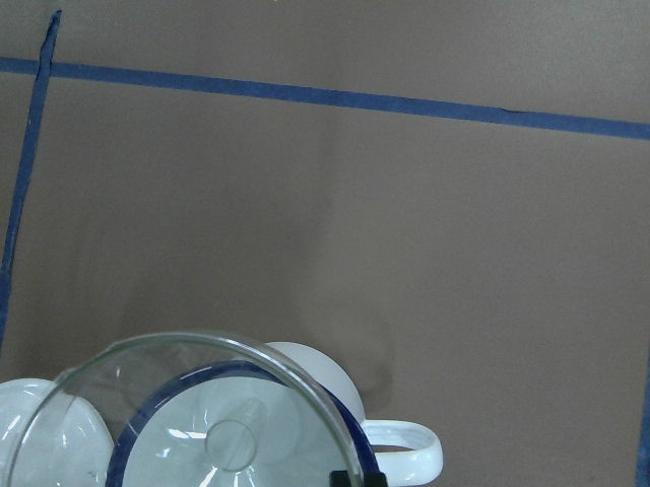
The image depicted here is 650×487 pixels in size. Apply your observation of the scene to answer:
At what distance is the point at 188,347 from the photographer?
0.226 m

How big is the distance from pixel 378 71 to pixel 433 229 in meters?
0.104

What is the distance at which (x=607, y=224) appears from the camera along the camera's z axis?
0.276 metres

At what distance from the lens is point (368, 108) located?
29.2 cm

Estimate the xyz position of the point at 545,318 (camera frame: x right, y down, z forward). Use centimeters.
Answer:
(13.0, 4.3, 27.7)

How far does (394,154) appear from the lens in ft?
0.949

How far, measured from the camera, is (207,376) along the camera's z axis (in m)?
0.212

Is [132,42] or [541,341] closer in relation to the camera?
[541,341]

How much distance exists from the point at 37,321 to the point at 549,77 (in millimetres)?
356

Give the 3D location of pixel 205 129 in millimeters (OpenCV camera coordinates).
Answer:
(-76, -74, 301)

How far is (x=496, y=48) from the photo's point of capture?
287 millimetres

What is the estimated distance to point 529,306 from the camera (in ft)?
0.912

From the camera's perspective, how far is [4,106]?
1.032 feet

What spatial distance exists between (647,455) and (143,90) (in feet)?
1.237

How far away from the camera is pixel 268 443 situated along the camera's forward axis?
0.659 ft

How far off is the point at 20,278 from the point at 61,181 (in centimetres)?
6.9

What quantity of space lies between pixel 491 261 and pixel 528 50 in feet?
0.428

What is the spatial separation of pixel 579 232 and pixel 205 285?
0.228 m

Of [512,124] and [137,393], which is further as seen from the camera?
[512,124]

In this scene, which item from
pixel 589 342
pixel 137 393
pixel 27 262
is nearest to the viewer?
pixel 137 393

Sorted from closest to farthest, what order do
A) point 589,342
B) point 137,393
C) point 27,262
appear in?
point 137,393
point 589,342
point 27,262

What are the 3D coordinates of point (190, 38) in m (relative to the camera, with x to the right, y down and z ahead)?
(-0.087, -0.135, 0.305)

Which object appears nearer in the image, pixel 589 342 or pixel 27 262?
pixel 589 342
